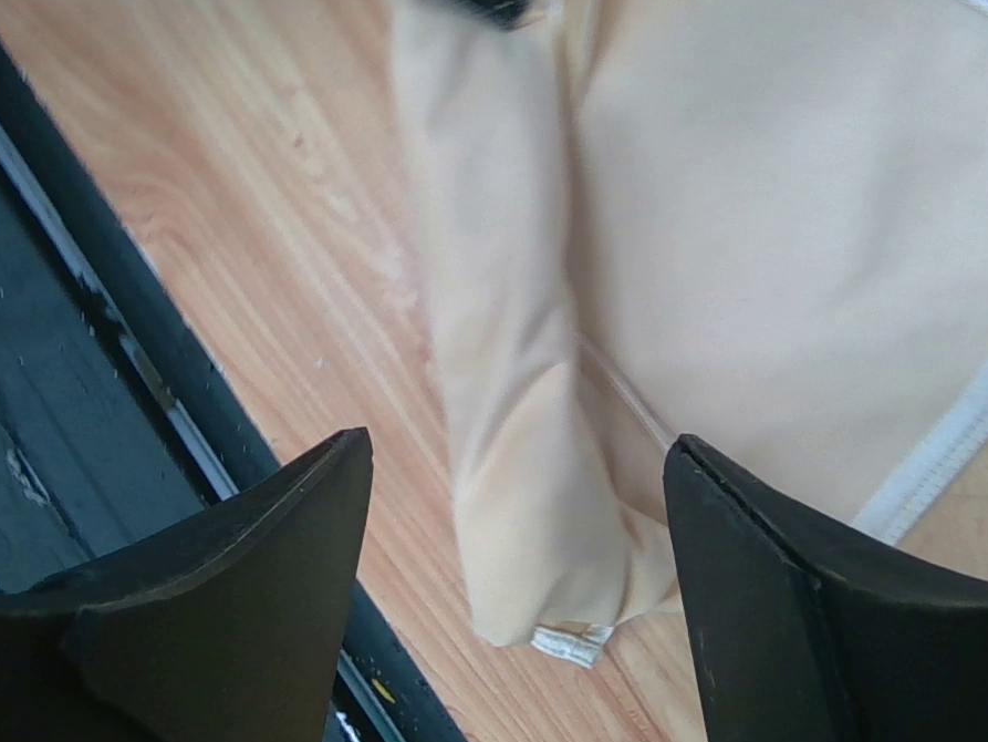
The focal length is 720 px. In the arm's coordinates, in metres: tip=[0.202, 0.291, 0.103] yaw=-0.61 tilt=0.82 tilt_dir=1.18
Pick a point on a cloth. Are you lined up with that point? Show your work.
Cloth: pixel (793, 187)
Going straight down, the gripper lands at: (574, 399)
Gap right in the image ≈ 0.065 m
Gap up in the image ≈ 0.064 m
Image right, in the arm's axes = (cos(yaw), sin(yaw)) = (cos(-0.61), sin(-0.61)) = (0.820, -0.573)
Image up, in the arm's axes = (-sin(yaw), cos(yaw)) = (0.573, 0.820)
Move = gap right · image right + gap up · image up = 0.065 · (0.820, -0.573) + 0.064 · (0.573, 0.820) = (0.090, 0.015) m
New position = tip + move = (0.202, 0.291) + (0.090, 0.015) = (0.292, 0.306) m
Length of the move = √(0.090² + 0.015²) = 0.091 m
Lined up (within 0.02 m)? 0.091 ≥ 0.02, so no
